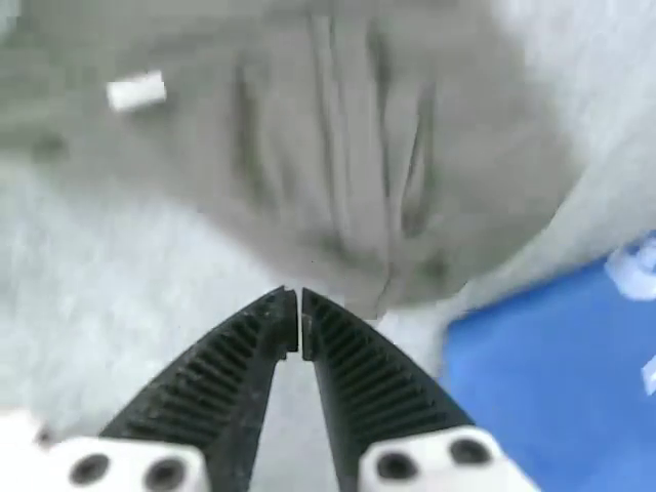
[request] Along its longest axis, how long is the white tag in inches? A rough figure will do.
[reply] 1
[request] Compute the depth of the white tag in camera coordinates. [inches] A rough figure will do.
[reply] 7
